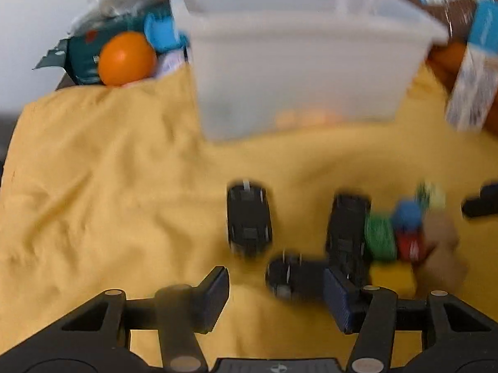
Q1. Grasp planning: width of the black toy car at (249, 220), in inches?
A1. about 1.1 in

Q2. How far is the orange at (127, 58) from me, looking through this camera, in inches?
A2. about 13.9 in

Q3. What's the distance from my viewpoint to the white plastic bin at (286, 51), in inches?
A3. about 9.1 in

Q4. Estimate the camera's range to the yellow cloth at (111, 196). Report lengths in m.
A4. about 0.226 m

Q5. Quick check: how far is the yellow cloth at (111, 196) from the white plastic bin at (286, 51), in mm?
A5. about 186 mm

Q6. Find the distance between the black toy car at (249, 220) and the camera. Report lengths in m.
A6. about 0.207 m

